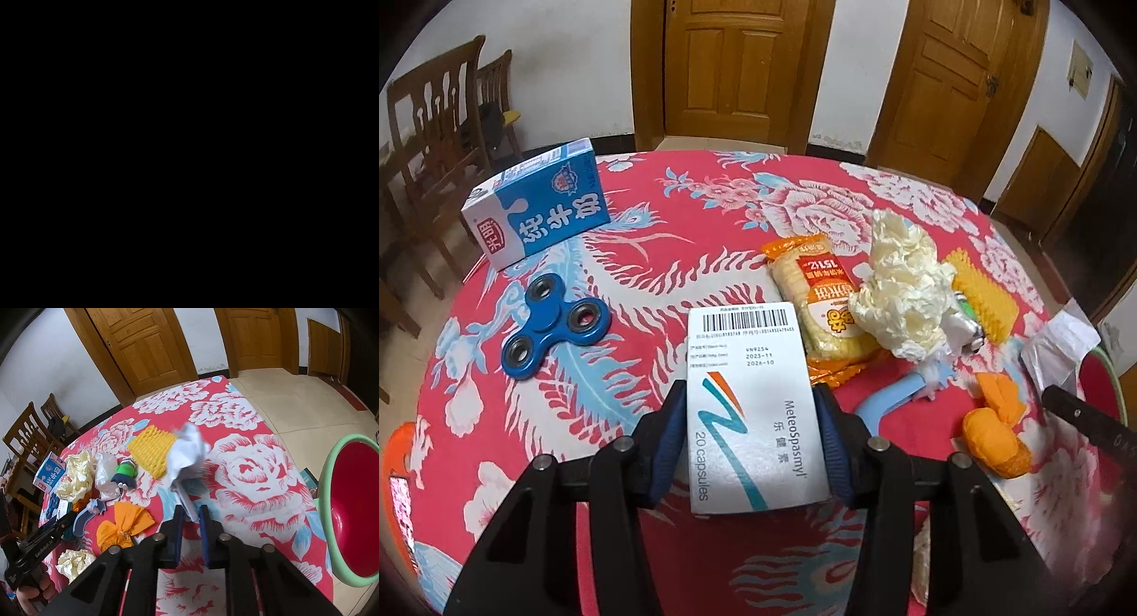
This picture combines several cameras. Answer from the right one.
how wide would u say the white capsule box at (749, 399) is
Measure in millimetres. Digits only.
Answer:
49
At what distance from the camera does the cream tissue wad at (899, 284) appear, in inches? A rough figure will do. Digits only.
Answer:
4
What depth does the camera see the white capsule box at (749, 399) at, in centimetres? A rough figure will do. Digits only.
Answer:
11
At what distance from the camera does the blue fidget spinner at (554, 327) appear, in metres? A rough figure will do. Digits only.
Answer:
0.13
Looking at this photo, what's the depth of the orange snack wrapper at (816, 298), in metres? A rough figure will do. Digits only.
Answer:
0.14
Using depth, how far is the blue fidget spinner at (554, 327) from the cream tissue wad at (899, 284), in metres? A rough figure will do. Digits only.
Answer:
0.17
